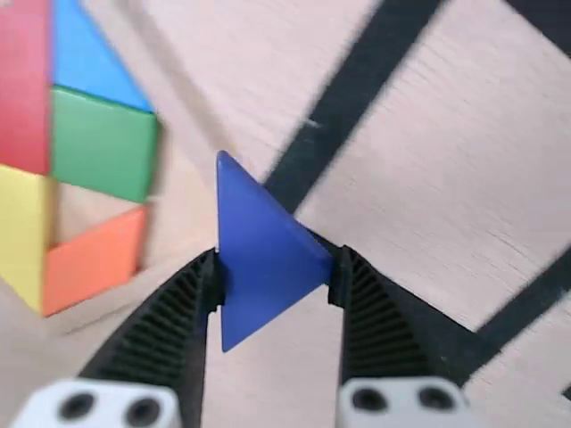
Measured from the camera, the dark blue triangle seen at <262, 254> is 13 cm away.
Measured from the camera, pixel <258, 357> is 20 cm away.
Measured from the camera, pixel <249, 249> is 13 cm away.
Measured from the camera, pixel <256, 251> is 13 cm away.
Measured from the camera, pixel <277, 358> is 20 cm away.
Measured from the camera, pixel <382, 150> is 15 cm away.
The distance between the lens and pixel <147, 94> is 14 cm.
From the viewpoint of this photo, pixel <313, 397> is 21 cm away.
